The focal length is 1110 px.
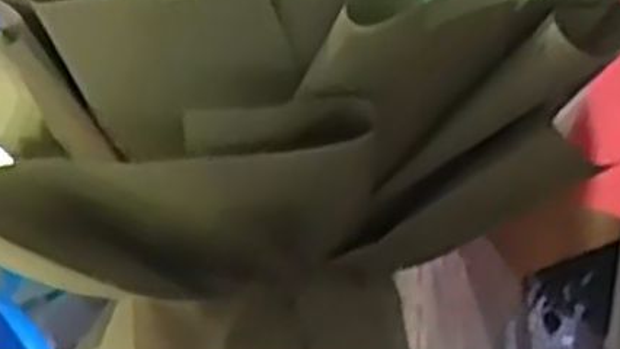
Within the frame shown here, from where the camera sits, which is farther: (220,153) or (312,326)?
(312,326)

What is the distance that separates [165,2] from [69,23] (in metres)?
0.062

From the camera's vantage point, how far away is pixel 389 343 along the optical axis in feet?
2.850

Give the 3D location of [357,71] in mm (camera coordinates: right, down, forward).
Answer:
(26, -58, 628)

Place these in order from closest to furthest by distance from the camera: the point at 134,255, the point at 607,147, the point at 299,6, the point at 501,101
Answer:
the point at 299,6 → the point at 501,101 → the point at 134,255 → the point at 607,147

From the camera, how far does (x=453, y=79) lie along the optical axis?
671 millimetres

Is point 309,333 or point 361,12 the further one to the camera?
point 309,333

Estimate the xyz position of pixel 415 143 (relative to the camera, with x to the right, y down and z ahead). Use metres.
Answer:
(0.064, -0.020, 0.699)

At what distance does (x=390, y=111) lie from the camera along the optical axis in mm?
662

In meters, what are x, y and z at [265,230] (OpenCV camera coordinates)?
(-0.028, 0.034, 0.694)

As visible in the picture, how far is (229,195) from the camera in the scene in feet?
2.125

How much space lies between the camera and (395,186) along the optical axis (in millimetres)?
729

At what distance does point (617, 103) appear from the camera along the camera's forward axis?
4.533 ft

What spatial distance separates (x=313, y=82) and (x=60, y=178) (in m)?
0.181

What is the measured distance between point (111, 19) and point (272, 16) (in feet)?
0.307

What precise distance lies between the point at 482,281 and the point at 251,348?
0.797 m

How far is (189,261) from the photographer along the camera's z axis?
76.1 centimetres

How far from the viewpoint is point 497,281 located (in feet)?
5.042

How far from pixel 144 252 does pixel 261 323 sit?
97 millimetres

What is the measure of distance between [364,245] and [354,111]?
0.500 ft

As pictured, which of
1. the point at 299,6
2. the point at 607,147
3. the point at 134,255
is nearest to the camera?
the point at 299,6

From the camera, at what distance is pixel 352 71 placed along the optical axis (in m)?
0.627
